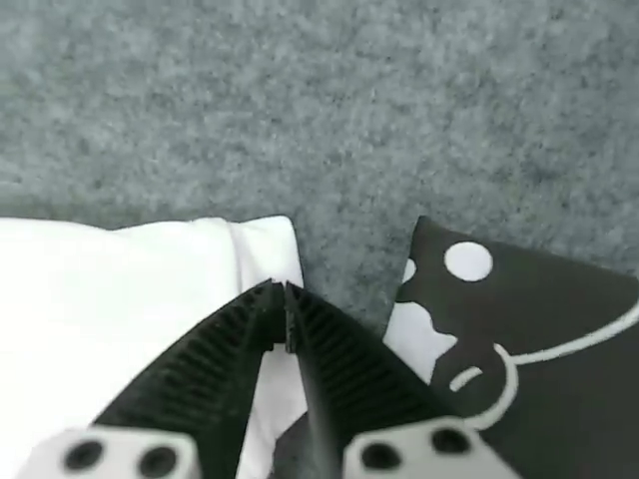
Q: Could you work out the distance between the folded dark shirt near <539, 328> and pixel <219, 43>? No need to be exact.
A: 113 millimeters.
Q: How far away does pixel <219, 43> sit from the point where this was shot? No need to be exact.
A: 119 millimeters.
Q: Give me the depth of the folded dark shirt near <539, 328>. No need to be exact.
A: 120 millimeters.
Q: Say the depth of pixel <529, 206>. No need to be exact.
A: 133 millimeters.
